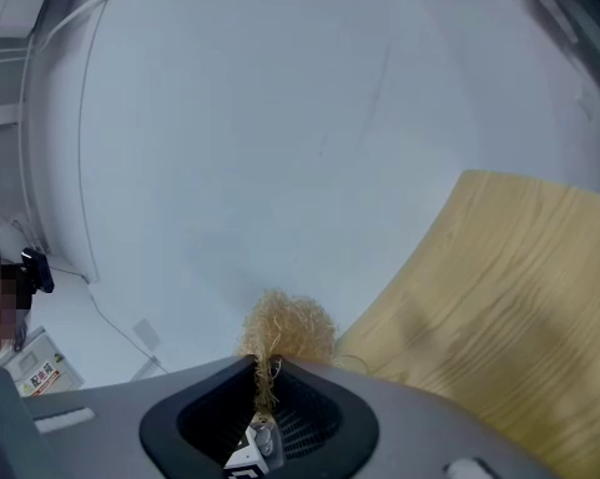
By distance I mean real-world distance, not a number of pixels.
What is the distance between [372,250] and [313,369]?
1.384 feet

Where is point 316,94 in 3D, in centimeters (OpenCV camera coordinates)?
(4.4, -31.2, 36.5)

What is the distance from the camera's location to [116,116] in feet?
1.42

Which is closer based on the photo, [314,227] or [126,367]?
[314,227]

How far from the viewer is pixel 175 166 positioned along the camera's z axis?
47.4 cm

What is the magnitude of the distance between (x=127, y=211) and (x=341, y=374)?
0.87 metres

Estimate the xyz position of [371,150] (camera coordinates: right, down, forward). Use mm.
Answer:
(154, -190, 389)

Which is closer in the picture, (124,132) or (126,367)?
(124,132)

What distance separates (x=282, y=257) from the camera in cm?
51.8

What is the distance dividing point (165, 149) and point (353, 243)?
1.965 feet

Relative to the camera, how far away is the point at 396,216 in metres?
0.42

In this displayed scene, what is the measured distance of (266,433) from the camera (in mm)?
156

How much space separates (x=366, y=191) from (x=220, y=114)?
0.40 meters

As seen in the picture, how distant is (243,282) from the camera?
0.57 meters

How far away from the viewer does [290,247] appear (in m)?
0.50

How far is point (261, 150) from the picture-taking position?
427 mm

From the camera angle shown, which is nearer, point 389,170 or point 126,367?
point 389,170
